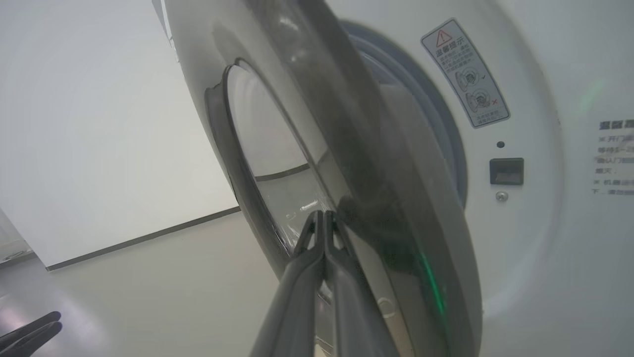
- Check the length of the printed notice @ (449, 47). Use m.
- 0.078 meters, roughly.
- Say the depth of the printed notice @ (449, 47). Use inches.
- It's about 6.6 inches away.
